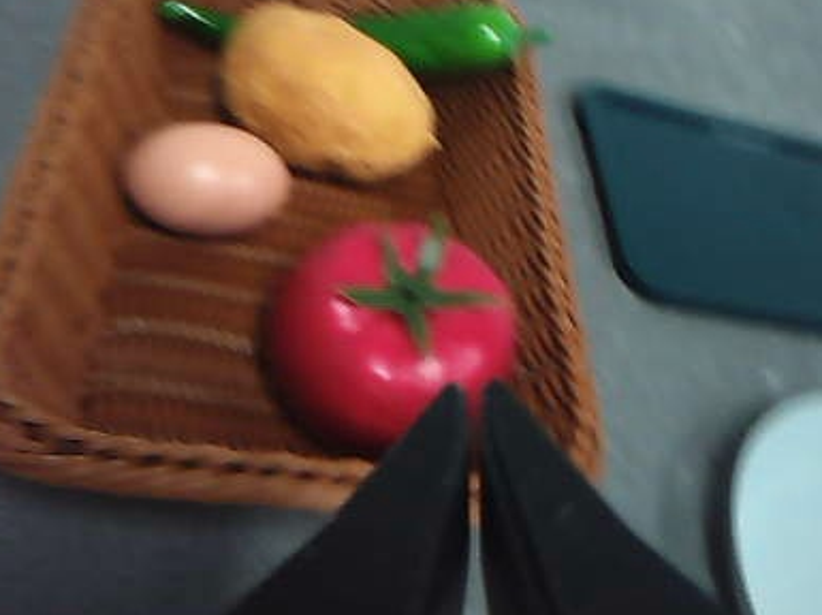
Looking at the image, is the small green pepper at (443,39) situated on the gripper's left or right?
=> Left!
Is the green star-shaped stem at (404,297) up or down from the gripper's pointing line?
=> In the gripper's frame, the vertical direction toward the green star-shaped stem at (404,297) is down.
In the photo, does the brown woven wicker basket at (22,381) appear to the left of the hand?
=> Yep.
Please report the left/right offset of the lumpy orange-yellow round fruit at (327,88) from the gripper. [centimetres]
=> 6 cm left, roughly.
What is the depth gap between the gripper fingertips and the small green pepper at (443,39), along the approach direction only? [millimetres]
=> It's 337 mm.
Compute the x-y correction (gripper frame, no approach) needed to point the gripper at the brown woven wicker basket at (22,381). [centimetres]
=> The gripper should go 13 cm left and 8 cm down.
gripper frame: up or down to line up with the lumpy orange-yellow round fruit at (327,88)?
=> The gripper should go down.
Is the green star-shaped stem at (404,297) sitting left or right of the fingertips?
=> Left, that's it.
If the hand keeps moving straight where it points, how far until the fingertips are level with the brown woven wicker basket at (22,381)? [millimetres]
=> 128 mm.
